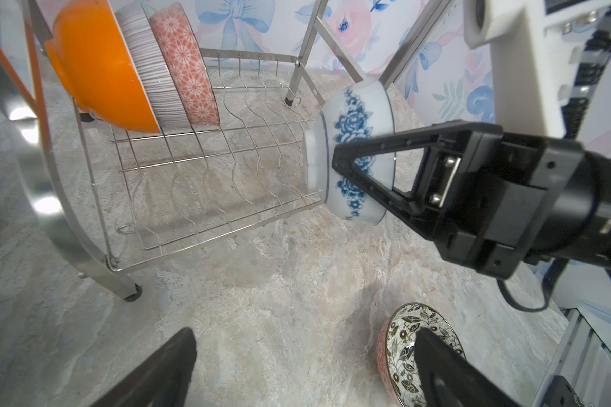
In the picture, is moving to the dish rack at pixel column 207, row 182 from the centre a move towards or away from the left edge?
[A] towards [B] away from
A
Suppose the robot wants the orange bowl at pixel column 90, row 58 dead centre in its view. Should it rotate the camera left or right?
[A] left [B] right
A
